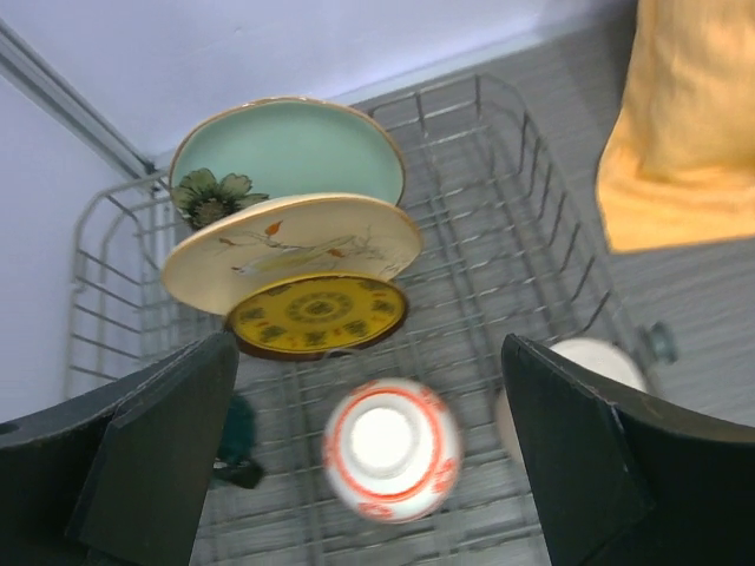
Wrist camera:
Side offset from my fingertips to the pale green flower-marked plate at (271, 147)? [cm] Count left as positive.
7.9
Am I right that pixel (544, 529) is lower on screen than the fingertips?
yes
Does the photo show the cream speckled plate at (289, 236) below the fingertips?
no
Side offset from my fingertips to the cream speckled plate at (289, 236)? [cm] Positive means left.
6.2
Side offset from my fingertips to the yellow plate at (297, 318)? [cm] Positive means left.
6.3
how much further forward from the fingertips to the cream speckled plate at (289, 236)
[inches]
6.7
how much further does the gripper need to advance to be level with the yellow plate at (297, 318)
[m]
0.148
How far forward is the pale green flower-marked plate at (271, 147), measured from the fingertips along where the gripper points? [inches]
9.3
